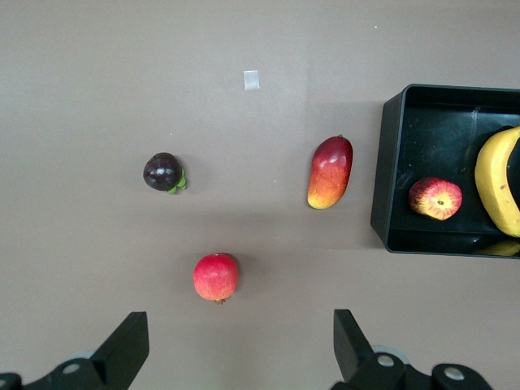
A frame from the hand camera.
The dark purple fruit has a depth from the camera of 0.497 metres.
With respect to the fingers, the dark purple fruit is located on the left.
The distance separating the apple at 434,197 from the fingertips is 0.432 metres.
